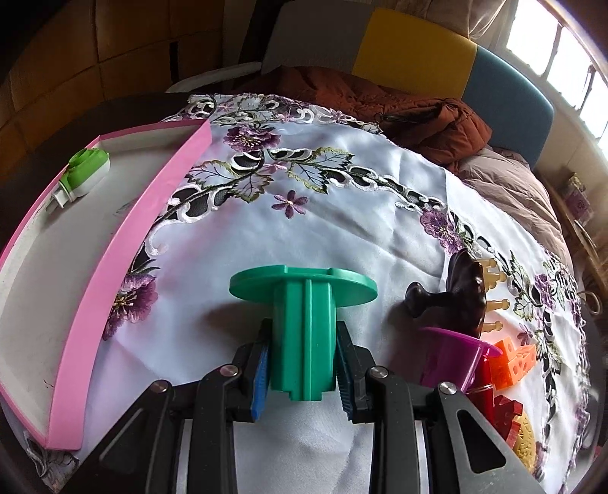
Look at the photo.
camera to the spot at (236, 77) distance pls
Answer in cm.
About 62.5 cm
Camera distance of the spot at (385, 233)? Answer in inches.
About 7.1 in
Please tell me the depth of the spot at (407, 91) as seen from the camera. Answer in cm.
About 54.4 cm
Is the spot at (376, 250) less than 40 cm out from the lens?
Yes
